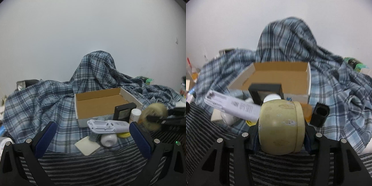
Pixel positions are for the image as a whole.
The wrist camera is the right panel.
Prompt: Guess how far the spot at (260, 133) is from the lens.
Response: 3.1 in

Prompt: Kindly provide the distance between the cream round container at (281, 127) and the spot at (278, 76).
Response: 10.4 in

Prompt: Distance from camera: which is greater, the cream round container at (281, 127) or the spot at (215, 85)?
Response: the spot at (215, 85)

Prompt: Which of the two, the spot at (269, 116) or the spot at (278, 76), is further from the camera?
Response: the spot at (278, 76)

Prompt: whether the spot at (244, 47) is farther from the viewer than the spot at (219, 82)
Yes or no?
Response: yes

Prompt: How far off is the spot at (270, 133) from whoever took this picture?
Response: 3.0 in

